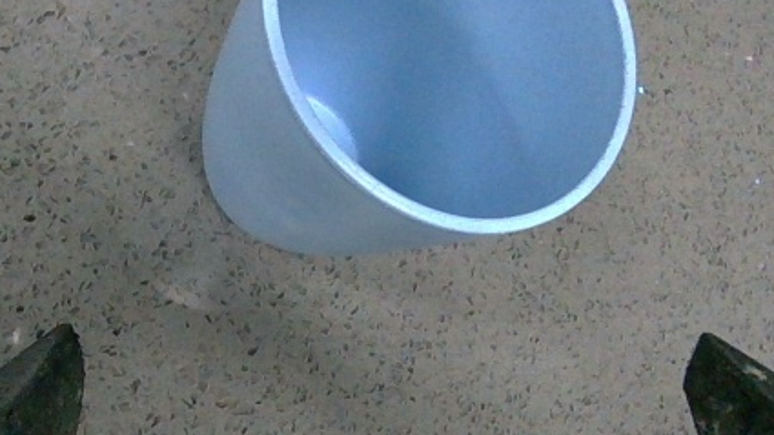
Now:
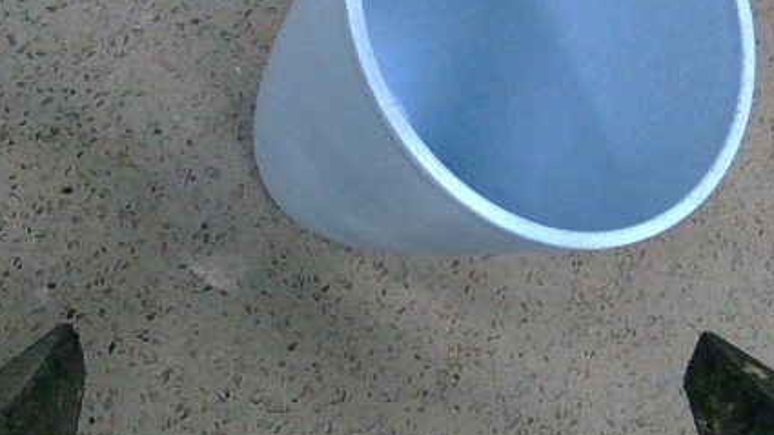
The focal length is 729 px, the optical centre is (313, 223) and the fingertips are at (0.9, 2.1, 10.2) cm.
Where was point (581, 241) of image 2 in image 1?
[496, 226]
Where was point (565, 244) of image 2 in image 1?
[482, 231]
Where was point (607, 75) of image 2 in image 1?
[516, 80]
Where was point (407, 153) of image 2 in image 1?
[332, 164]
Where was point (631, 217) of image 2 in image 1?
[539, 201]
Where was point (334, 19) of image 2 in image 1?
[258, 45]
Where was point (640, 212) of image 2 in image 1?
[547, 196]
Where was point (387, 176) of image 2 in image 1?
[320, 186]
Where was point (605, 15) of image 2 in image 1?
[509, 27]
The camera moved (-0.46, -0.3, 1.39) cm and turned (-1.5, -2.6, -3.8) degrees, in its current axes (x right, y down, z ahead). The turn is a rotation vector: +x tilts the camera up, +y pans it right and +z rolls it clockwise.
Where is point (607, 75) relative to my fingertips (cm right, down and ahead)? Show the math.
Match in image 1: (516, 80)
Lens distortion: small
With the camera's turn undone = (516, 80) rotated by (1.5, 2.6, 3.8) degrees = (563, 73)
Parallax in x = 563 - 607 = -44 px
Pixels from centre = 563 - 313 = 250 px
Depth = (focal length · move right - pixels from centre · move ahead) / parallax = (729 · (-0.46) - 250 · 1.39) / (-44) = (-335.34 - 347.5) / (-44) = -682.84 / (-44) = 15.5 cm
Right of the camera = (x - centre x) · depth / focal length = (607 - 313) · 15.5 / 729 = 6.3 cm
Down from the camera = (y - centre y) · depth / focal length = (75 - 223) · 15.5 / 729 = -3.1 cm
Offset = (right, down, depth) - fingertips = (6.3, -3.1, 15.5) - (0.9, 2.1, 10.2) = (5.4, -5.2, 5.3) cm
Is that point where the fingertips would close? no
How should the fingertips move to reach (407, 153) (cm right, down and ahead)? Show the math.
Match in image 1: (332, 164)
Lens distortion: small
With the camera's turn undone = (332, 164) rotated by (1.5, 2.6, 3.8) degrees = (370, 147)
Parallax in x = 370 - 407 = -37 px
Pixels from centre = 370 - 313 = 57 px
Depth = (focal length · move right - pixels from centre · move ahead) / parallax = (729 · (-0.46) - 57 · 1.39) / (-37) = (-335.34 - 79.23) / (-37) = -414.57 / (-37) = 11.2 cm
Right of the camera = (x - centre x) · depth / focal length = (407 - 313) · 11.2 / 729 = 1.4 cm
Down from the camera = (y - centre y) · depth / focal length = (153 - 223) · 11.2 / 729 = -1.1 cm
Offset = (right, down, depth) - fingertips = (1.4, -1.1, 11.2) - (0.9, 2.1, 10.2) = (0.5, -3.2, 1.0) cm
Is that point where the fingertips would close? no
